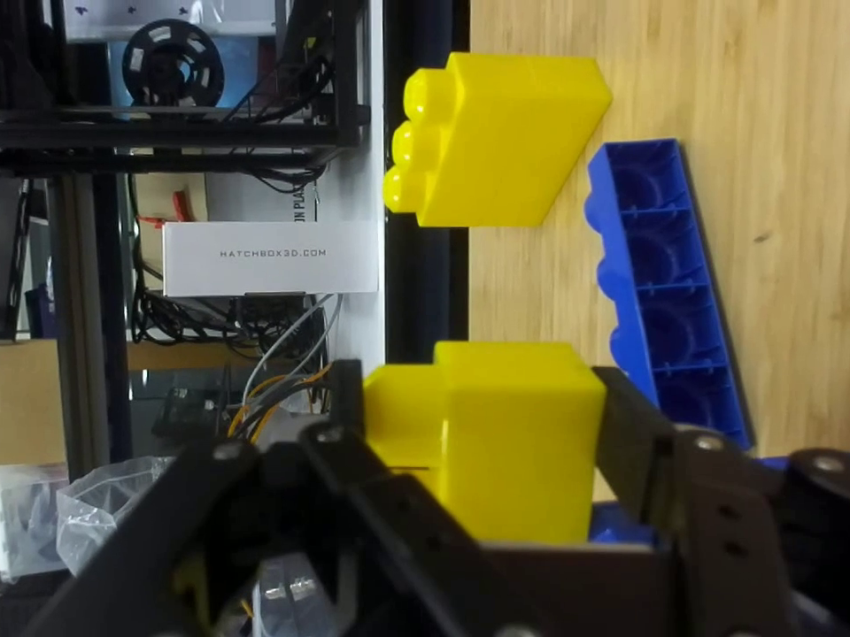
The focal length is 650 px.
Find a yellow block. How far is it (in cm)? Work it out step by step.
Location: (505, 111)
Edge pixels: (393, 137), (584, 145)
Size in pixels = sqrt((584 - 393)^2 + (145 - 137)^2) = 191 px
Real size: about 10.3 cm
Distance from the camera = focal length * real size / size in pixels = 650 * 10.3 / 191 = 35.1 cm
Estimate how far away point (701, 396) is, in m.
0.256
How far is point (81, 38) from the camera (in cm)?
102.8
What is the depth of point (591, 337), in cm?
35.7
